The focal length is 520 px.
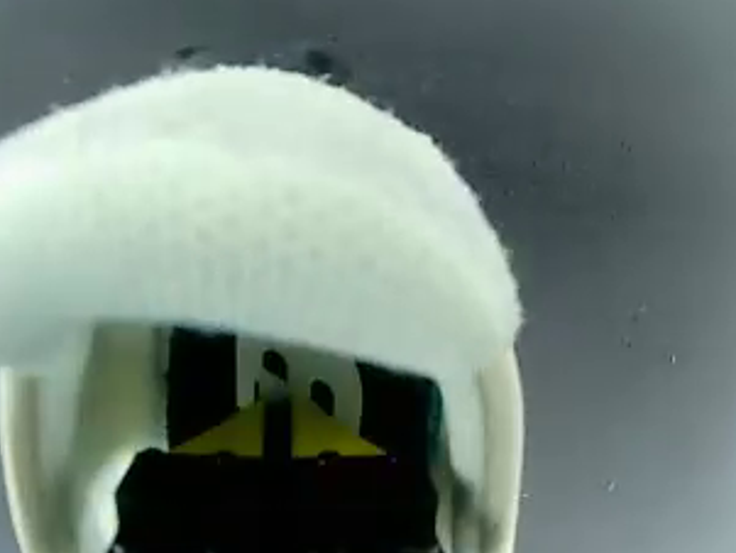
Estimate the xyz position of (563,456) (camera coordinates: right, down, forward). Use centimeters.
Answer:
(7.1, 6.3, 16.5)

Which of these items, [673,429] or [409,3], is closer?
[409,3]

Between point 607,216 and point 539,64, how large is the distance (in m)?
0.052

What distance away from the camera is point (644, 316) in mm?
161

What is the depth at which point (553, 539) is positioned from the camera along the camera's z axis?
17.3cm

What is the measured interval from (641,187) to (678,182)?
0.061ft

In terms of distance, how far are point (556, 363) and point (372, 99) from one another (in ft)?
0.326

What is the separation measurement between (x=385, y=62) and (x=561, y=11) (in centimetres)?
6.3

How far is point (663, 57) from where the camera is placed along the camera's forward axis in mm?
148

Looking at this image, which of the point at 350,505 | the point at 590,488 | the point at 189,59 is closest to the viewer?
the point at 350,505

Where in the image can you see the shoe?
(211,196)

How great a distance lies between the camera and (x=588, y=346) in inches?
6.26

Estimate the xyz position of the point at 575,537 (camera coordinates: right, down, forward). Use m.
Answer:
(0.086, 0.103, 0.175)

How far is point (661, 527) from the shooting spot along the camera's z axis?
18.4 centimetres

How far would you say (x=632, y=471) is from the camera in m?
0.173

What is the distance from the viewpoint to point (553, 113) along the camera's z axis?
14.4 cm

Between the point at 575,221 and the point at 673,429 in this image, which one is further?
the point at 673,429

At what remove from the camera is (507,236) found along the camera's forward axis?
14.8cm
